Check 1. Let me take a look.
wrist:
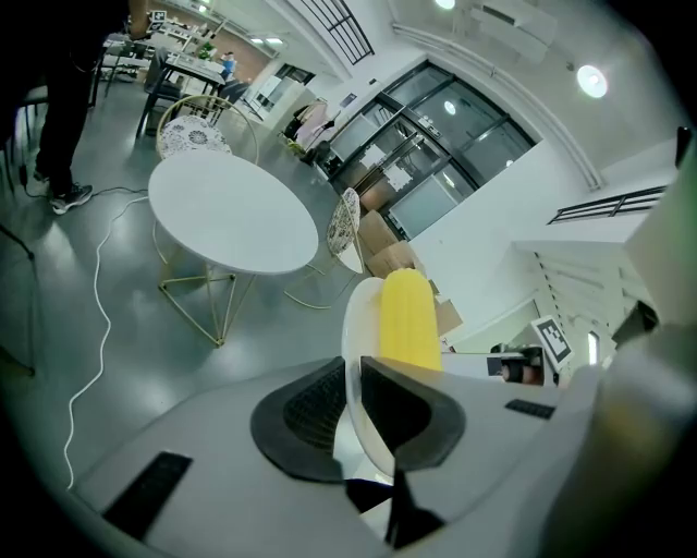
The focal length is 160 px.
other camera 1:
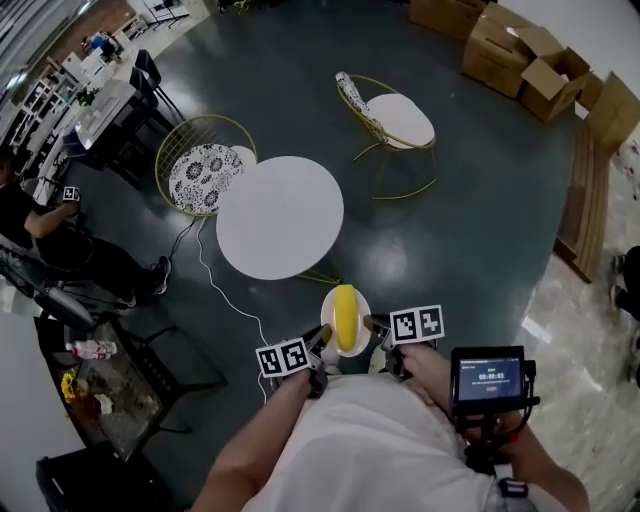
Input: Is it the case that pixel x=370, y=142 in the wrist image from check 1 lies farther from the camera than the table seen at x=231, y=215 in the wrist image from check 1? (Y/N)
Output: Y.
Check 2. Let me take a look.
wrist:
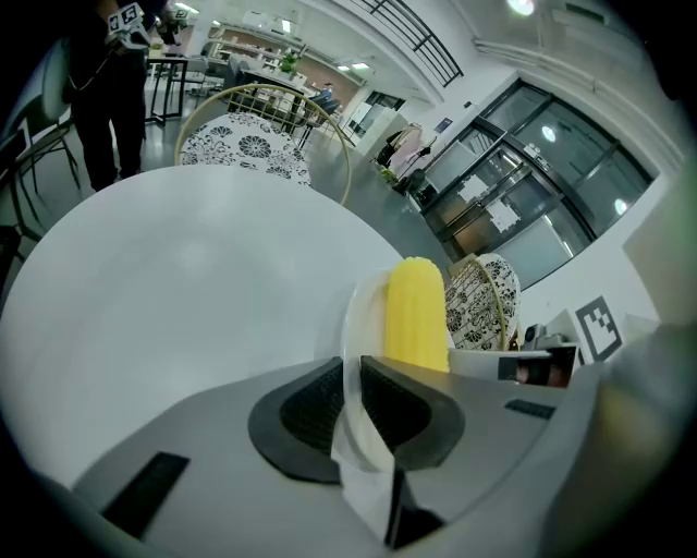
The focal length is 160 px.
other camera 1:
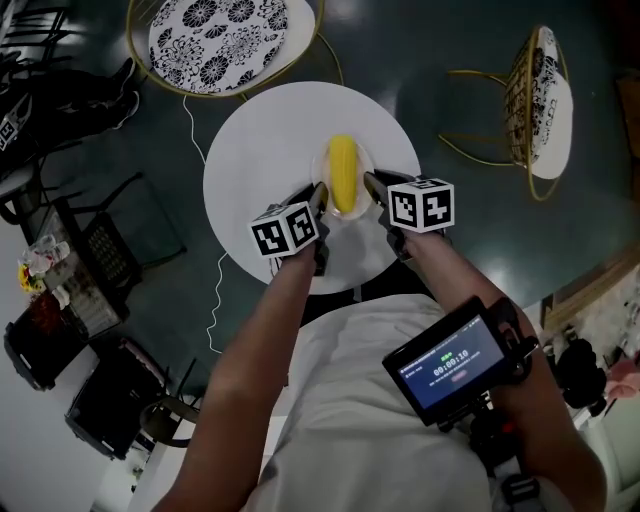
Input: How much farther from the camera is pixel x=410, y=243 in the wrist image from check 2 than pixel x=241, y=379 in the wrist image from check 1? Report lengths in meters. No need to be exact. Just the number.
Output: 1.7
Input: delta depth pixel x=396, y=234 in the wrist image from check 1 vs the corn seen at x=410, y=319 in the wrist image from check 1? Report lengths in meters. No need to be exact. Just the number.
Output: 3.4
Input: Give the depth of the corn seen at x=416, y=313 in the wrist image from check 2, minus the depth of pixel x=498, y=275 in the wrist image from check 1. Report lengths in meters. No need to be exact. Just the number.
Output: -2.4
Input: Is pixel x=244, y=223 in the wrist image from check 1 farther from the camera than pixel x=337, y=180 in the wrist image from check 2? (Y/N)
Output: N.
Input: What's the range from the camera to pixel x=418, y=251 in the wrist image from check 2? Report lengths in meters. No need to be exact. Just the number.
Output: 2.4
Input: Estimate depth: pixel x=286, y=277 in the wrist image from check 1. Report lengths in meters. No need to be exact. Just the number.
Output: 1.2
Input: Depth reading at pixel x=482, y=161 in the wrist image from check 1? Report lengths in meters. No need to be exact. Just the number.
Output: 2.5
